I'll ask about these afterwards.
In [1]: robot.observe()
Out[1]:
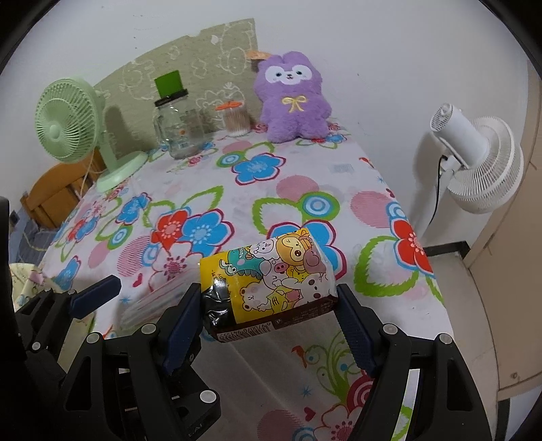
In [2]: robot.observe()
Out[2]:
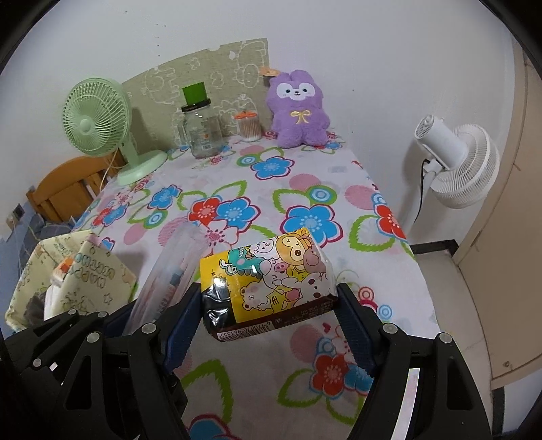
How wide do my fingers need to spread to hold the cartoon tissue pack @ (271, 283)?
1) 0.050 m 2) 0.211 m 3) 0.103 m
1

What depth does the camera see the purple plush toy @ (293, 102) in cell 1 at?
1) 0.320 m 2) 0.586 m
1

